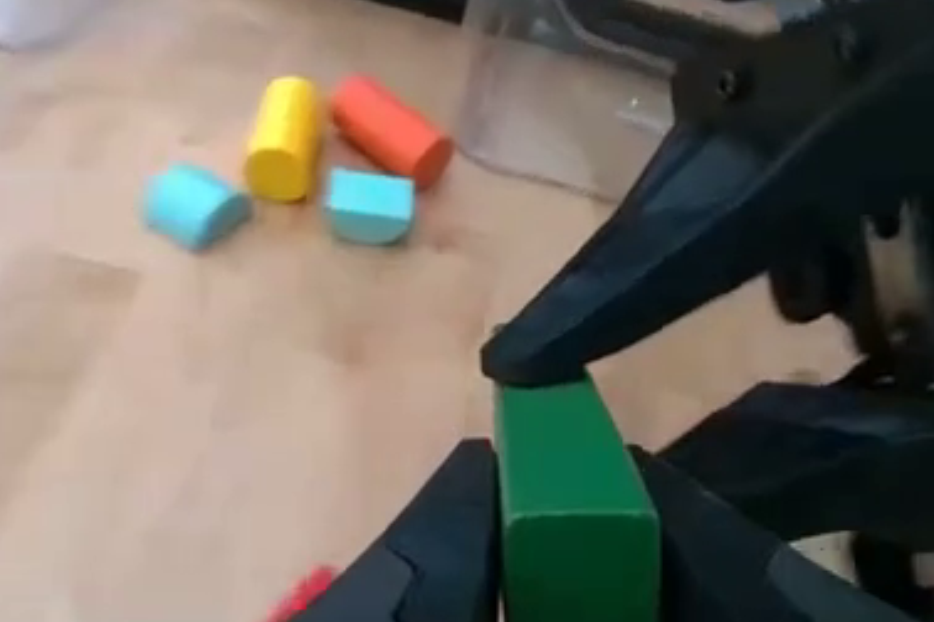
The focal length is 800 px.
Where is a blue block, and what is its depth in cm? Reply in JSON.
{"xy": [369, 206], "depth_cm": 34.8}
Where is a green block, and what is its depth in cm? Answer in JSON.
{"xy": [581, 539], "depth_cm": 7.5}
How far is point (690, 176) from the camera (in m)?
0.13
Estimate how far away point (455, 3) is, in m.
0.51
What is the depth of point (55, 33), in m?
0.41
